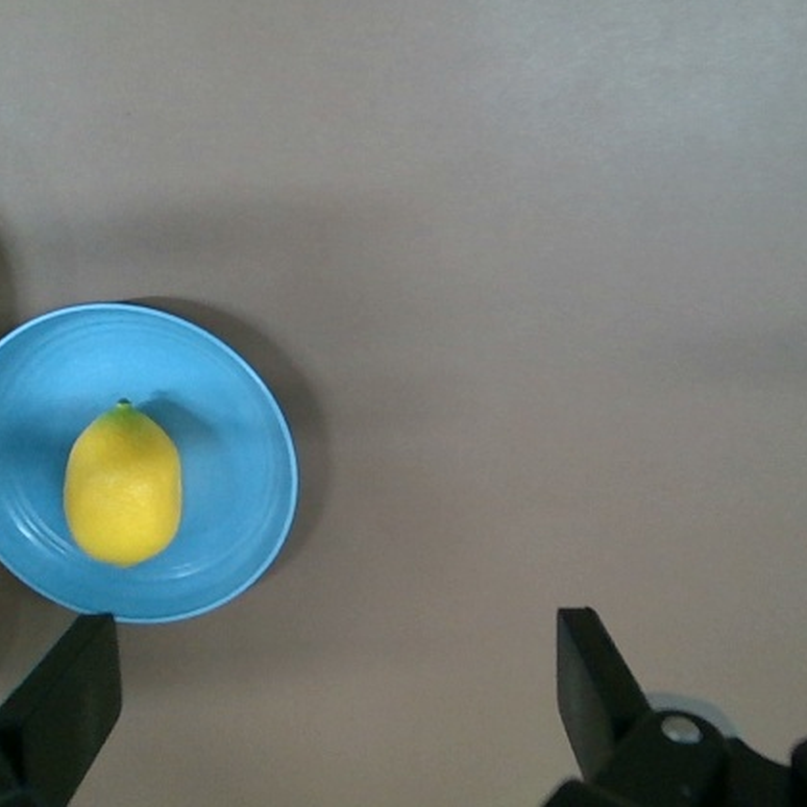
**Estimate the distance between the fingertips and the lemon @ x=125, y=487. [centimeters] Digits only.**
24.7

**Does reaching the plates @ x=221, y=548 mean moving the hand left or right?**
left

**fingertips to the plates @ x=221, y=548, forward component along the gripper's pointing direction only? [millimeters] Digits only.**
266

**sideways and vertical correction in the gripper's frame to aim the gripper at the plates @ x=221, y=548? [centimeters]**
8.5 left, 8.9 down

